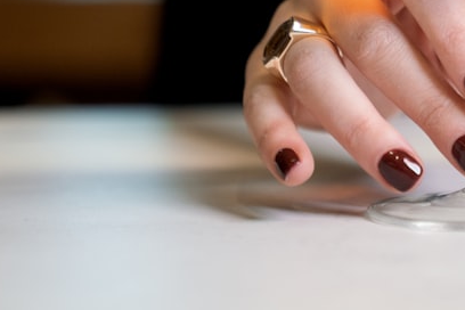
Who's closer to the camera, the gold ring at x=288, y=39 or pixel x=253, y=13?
gold ring at x=288, y=39
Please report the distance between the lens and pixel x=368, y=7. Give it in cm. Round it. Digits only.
70
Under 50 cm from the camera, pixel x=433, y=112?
no
